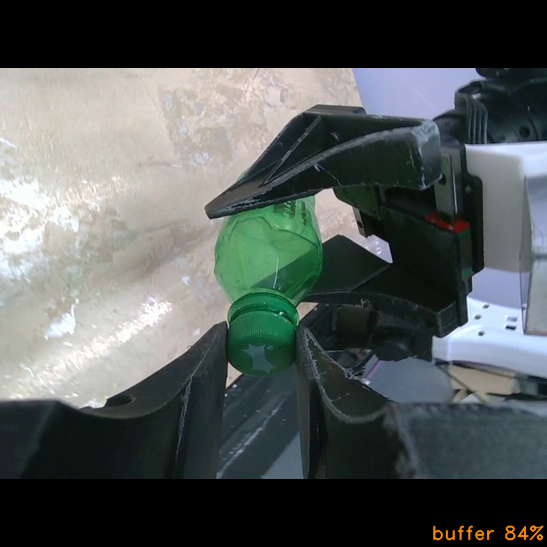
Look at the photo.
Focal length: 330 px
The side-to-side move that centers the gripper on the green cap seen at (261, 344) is 1 millimeter right.
